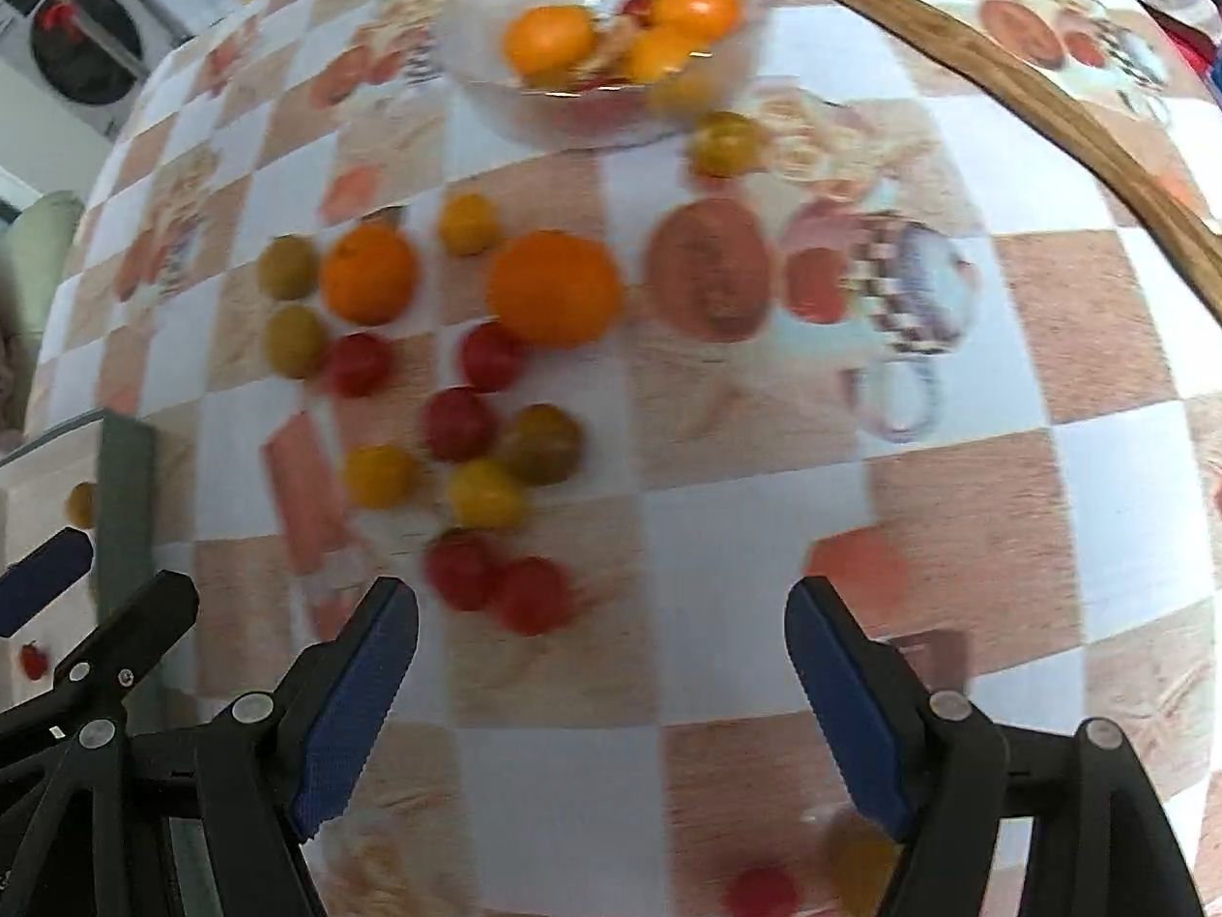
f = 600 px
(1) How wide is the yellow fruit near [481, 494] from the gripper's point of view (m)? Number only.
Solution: 0.022
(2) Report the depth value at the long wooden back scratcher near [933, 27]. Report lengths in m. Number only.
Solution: 0.171
